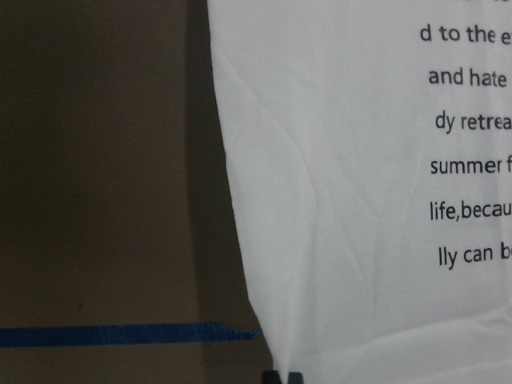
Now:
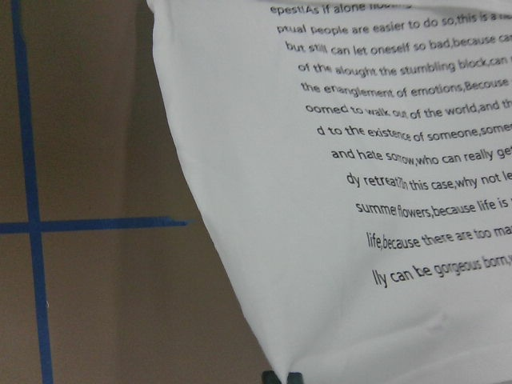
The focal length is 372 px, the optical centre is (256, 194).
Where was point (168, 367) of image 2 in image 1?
out of view
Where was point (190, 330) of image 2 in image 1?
out of view
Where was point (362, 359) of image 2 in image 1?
out of view
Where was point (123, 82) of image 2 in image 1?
out of view
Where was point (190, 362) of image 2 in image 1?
out of view
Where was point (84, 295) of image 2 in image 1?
out of view
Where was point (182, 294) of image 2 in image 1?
out of view
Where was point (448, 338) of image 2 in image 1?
out of view
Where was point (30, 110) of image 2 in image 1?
out of view
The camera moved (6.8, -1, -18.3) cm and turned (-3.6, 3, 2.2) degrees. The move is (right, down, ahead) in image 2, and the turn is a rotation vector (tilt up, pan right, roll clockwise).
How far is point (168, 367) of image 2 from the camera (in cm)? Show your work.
In image 1: out of view, so can't triangulate
Estimated depth ≈ 38.4 cm
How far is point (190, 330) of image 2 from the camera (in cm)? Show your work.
In image 1: out of view, so can't triangulate
Estimated depth ≈ 38.6 cm
